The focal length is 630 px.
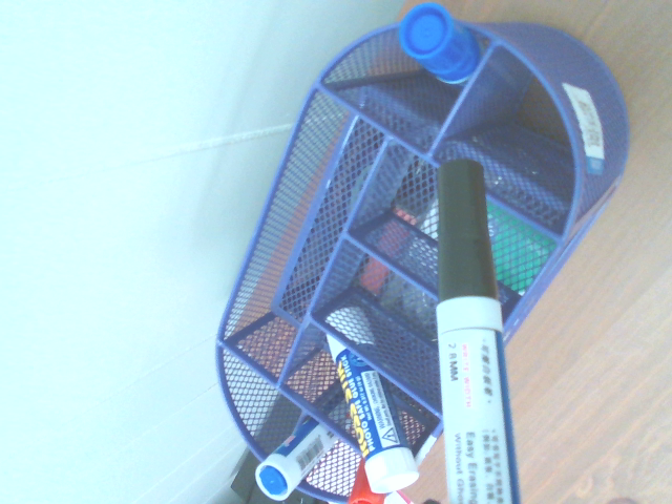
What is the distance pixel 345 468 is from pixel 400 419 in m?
0.054

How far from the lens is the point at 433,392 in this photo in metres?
0.269

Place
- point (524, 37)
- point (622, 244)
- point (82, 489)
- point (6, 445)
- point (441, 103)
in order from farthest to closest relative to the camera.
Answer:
1. point (82, 489)
2. point (6, 445)
3. point (622, 244)
4. point (441, 103)
5. point (524, 37)

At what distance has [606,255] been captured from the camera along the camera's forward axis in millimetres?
305

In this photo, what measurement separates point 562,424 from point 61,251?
267mm

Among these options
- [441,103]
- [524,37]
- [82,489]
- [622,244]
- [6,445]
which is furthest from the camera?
[82,489]

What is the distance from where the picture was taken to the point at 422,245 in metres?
0.272

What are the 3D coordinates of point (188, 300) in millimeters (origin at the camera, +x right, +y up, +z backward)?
(-102, -37, -437)

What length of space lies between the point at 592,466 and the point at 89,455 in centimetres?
34.4

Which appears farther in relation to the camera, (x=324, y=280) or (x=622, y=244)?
(x=622, y=244)

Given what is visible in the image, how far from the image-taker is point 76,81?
0.775 feet

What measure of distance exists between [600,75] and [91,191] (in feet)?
0.733

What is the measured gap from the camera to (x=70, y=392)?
385 millimetres

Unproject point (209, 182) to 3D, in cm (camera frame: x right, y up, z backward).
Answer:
(-7.2, 3.6, -35.6)

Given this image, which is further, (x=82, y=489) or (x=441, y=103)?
(x=82, y=489)

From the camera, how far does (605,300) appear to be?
1.022 feet

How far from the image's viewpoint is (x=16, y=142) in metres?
0.232

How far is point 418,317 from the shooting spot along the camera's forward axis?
11.87 inches

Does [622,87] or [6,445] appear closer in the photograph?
[622,87]

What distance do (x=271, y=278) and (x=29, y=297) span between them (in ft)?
0.367

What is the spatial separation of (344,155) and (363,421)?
118mm

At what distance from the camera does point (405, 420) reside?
29.2cm

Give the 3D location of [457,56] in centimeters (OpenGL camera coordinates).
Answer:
(3.5, 5.6, -18.7)
